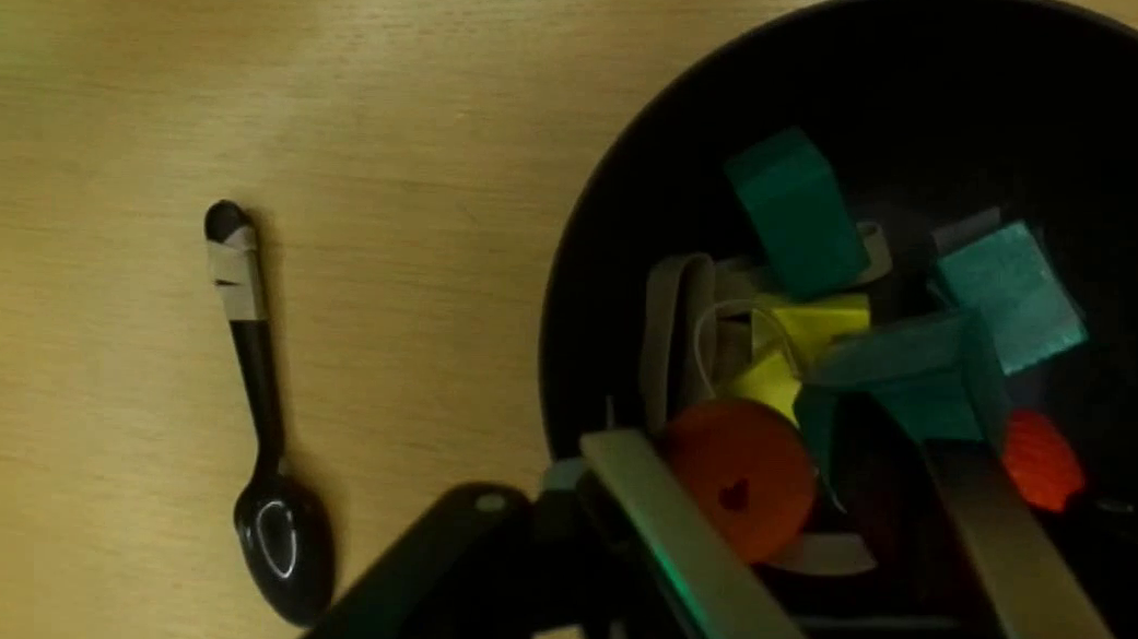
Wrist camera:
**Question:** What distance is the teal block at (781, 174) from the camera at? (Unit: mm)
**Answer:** 210 mm

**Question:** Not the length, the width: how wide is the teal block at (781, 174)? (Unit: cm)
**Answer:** 2 cm

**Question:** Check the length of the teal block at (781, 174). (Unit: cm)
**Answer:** 5 cm

